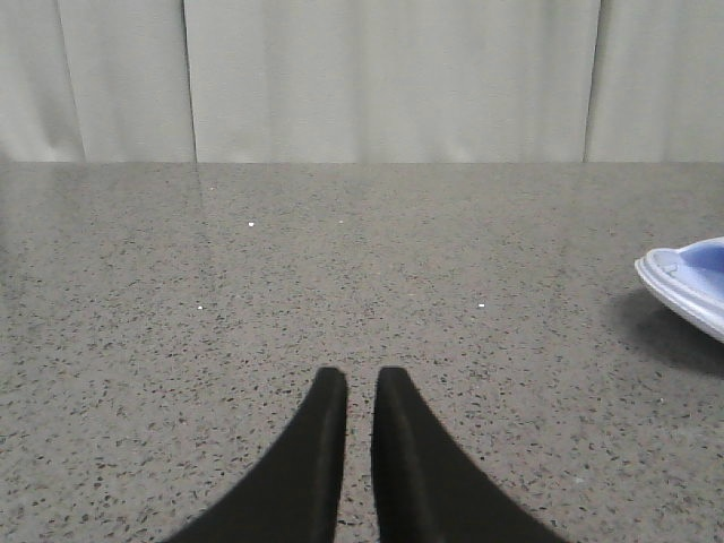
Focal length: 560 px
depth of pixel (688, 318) 0.264 meters
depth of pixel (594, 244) 0.417 meters
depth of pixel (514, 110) 0.616 meters
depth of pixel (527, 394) 0.256 meters
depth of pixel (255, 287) 0.349 meters
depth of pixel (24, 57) 0.573 meters
